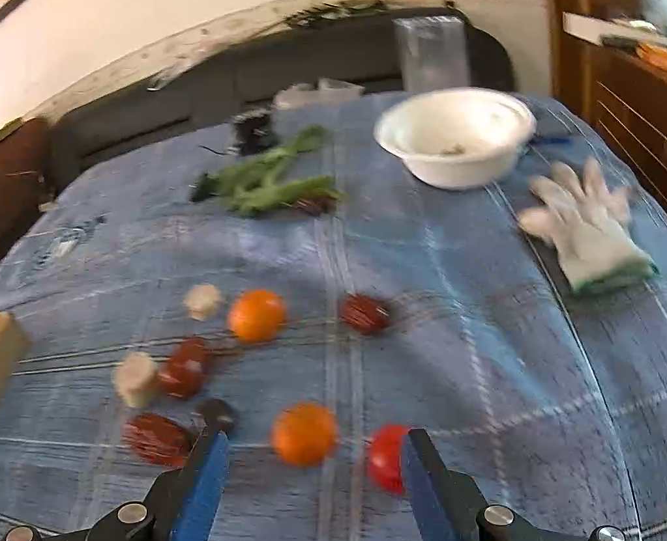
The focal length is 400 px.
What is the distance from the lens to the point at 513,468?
0.16 meters

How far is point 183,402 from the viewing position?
0.23m

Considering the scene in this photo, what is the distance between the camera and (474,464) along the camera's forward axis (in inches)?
6.54

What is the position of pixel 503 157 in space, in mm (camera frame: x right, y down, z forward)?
(146, -101, 317)

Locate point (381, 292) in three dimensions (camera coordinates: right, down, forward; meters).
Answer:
(0.030, 0.014, 0.253)

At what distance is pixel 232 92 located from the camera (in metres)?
1.25

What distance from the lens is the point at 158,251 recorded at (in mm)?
370

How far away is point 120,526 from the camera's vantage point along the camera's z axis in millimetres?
59

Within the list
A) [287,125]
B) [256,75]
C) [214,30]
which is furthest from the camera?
[214,30]

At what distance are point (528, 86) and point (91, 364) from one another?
1.58 metres

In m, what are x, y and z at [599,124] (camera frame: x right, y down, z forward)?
(0.688, -0.408, 0.828)

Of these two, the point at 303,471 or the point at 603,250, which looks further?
the point at 603,250

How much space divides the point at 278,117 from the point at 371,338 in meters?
0.49

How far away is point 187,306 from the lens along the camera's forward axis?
27.9 cm

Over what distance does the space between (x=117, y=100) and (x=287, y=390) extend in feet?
5.21

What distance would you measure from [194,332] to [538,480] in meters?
0.24

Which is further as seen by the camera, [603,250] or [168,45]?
[168,45]

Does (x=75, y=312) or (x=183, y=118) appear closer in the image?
(x=75, y=312)

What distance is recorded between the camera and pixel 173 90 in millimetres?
1274

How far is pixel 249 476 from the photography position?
0.18 m

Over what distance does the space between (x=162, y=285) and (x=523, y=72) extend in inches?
58.57

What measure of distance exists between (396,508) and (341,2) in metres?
1.54

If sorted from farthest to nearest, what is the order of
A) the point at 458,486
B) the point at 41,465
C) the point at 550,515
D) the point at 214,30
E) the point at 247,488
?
the point at 214,30 > the point at 41,465 > the point at 247,488 > the point at 550,515 > the point at 458,486
